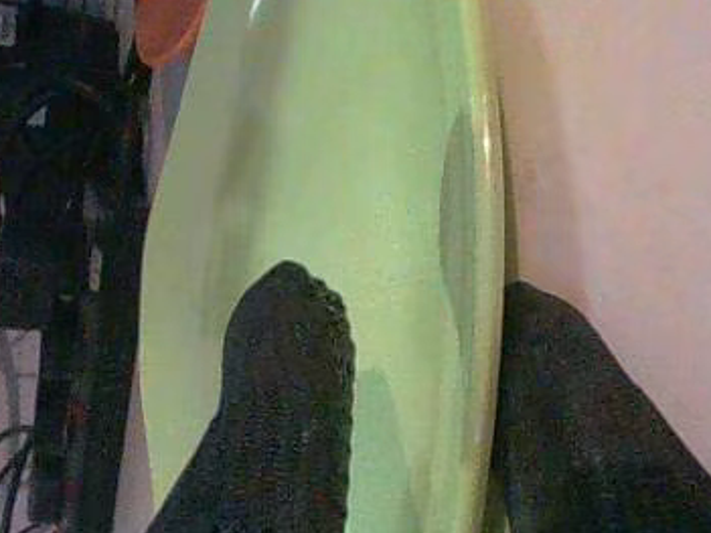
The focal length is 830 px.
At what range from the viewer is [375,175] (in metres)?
0.152

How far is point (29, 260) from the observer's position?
16.13 inches

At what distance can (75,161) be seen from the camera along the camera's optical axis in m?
0.526

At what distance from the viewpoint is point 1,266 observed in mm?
405

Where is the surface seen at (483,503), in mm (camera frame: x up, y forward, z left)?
(-25, 86, -14)

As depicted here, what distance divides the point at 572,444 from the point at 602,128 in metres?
0.041

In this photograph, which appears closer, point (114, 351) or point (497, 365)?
point (497, 365)

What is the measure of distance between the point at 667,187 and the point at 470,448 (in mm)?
35

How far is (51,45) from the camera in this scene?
519mm

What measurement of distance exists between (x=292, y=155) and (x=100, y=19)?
399 mm

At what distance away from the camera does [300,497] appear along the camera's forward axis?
6.6 centimetres

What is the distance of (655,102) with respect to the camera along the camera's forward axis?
0.299 ft

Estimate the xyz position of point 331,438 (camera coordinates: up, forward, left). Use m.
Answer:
(-0.016, 0.075, 0.002)

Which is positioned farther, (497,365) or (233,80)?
(233,80)

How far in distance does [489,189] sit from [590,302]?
18mm

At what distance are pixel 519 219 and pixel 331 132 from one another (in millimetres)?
75

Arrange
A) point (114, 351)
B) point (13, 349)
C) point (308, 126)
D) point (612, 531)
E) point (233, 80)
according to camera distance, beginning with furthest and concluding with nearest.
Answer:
point (13, 349), point (114, 351), point (233, 80), point (308, 126), point (612, 531)

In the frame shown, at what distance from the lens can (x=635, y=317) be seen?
0.290 feet

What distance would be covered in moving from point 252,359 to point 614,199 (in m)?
0.045

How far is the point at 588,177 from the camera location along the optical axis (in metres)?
0.098

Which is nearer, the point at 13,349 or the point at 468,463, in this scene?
the point at 468,463

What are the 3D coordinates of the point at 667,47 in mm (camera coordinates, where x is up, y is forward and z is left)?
(24, 90, -34)

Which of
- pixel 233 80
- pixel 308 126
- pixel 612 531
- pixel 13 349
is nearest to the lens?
pixel 612 531
